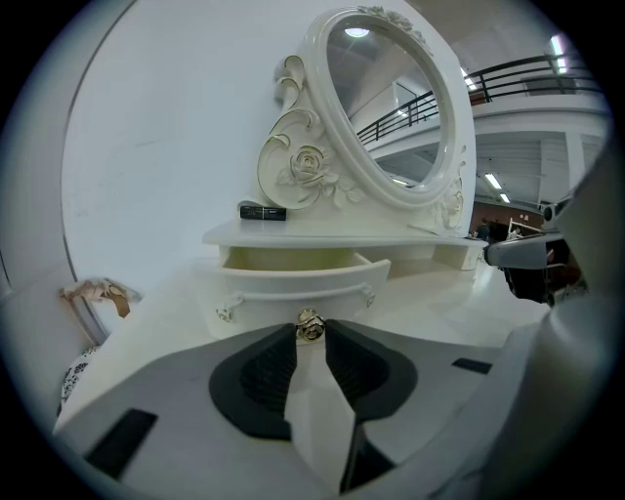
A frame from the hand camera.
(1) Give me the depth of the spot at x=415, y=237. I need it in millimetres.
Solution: The distance from the camera to the spot at x=415, y=237 is 190 millimetres.
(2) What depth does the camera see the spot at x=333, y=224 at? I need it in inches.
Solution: The spot at x=333, y=224 lies at roughly 11.0 inches from the camera.
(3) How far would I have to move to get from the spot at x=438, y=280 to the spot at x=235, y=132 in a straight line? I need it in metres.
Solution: Taking depth into account, the spot at x=438, y=280 and the spot at x=235, y=132 are 0.497 metres apart.
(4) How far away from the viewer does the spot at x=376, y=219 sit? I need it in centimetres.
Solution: The estimated depth of the spot at x=376, y=219 from the camera is 30.4 centimetres.
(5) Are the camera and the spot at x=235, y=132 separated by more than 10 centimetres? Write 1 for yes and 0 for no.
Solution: 1
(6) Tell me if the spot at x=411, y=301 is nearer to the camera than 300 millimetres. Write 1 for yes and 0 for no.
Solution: 1
